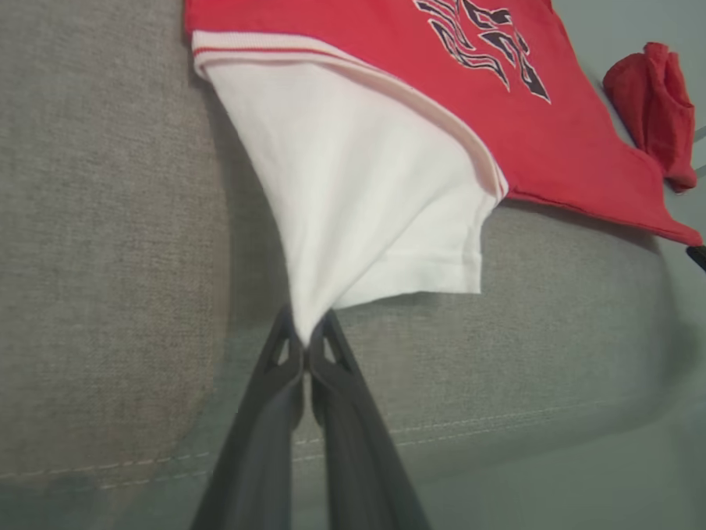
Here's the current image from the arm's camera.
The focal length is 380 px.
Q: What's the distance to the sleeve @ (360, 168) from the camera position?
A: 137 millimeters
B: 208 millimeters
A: A: 137 millimeters
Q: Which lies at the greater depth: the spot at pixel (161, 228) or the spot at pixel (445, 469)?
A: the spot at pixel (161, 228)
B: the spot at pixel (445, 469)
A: B: the spot at pixel (445, 469)
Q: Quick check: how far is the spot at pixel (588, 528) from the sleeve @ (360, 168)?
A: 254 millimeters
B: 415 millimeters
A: A: 254 millimeters
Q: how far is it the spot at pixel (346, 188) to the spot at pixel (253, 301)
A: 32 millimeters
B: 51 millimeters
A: B: 51 millimeters
